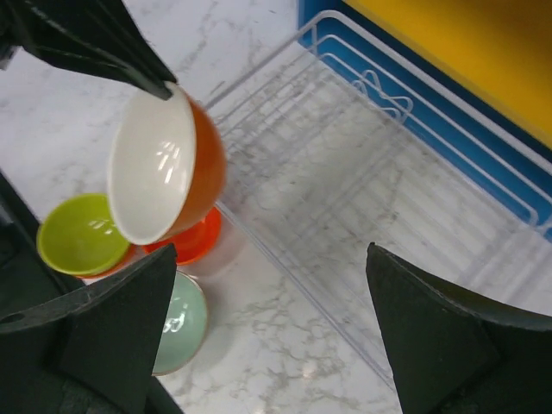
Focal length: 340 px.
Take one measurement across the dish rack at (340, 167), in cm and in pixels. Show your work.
Actual size ≈ 29.9 cm
Edge pixels: (297, 286), (462, 128)
Apparent size = √((462 − 297)² + (286 − 128)²) = 228 px
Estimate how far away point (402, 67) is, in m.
0.452
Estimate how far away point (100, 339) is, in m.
0.086
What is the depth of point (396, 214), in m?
0.485
